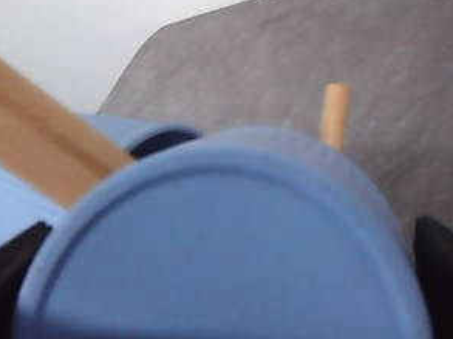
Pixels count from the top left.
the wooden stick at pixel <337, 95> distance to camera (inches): 11.1
